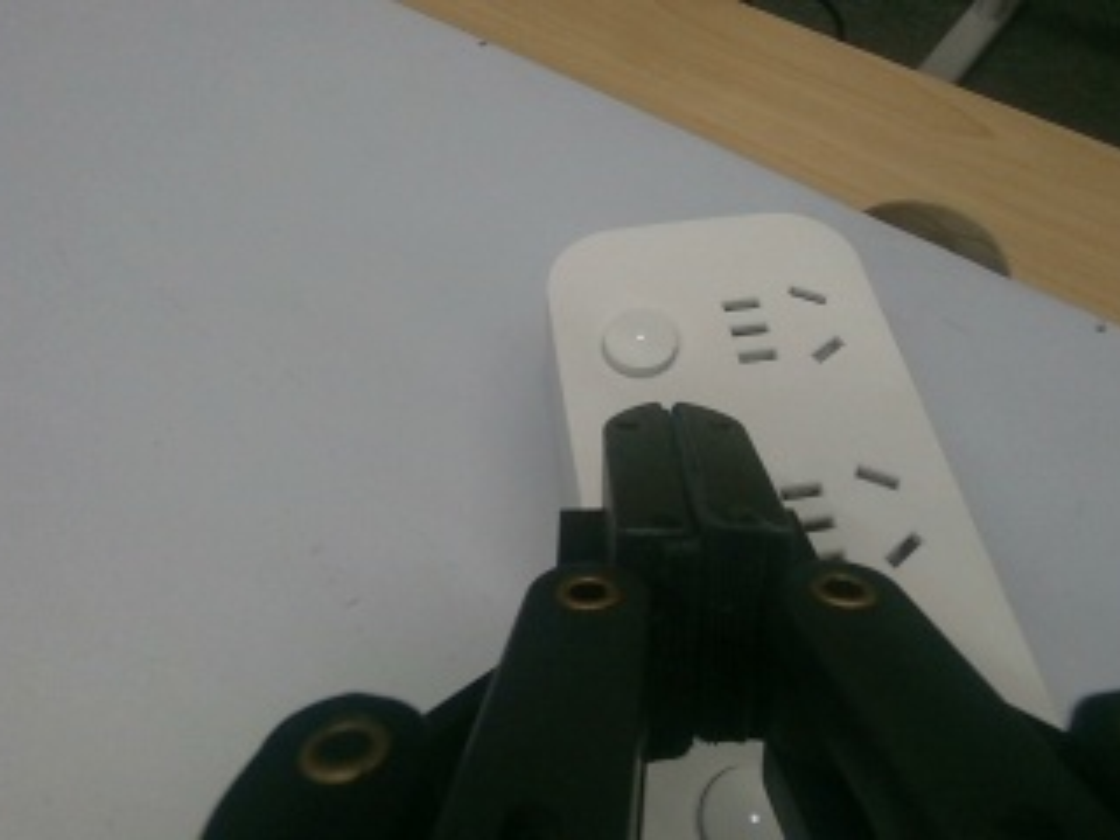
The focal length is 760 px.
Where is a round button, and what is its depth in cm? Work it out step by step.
Location: (638, 344)
Edges: (603, 343), (677, 343)
Span in the image = 677 - 603 = 74 px
Physical span ≈ 1.4 cm
Distance from the camera = focal length * physical span / span in the image = 760 * 1.4 / 74 = 14.4 cm
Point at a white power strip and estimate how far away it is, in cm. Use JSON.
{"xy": [715, 313], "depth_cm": 15.3}
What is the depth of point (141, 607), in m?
0.151
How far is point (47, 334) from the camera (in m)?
0.184
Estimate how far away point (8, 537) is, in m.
0.159
